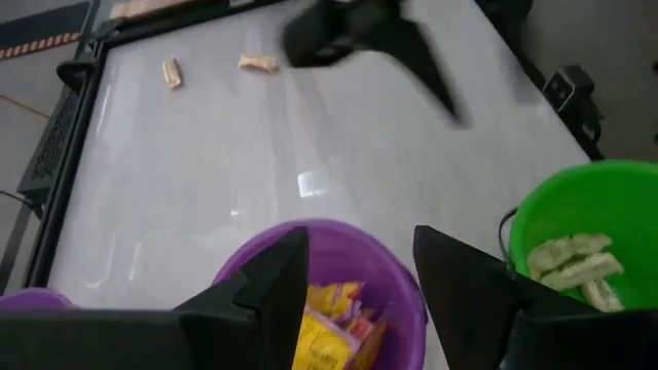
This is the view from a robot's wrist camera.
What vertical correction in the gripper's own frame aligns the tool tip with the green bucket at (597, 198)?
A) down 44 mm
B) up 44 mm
A)

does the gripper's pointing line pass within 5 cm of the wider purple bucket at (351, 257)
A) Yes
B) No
B)

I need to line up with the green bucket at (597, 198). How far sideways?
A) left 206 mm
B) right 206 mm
B)

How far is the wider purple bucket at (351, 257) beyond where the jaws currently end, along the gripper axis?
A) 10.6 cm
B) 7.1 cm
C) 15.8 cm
C)

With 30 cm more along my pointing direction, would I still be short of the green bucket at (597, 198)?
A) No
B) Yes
A)

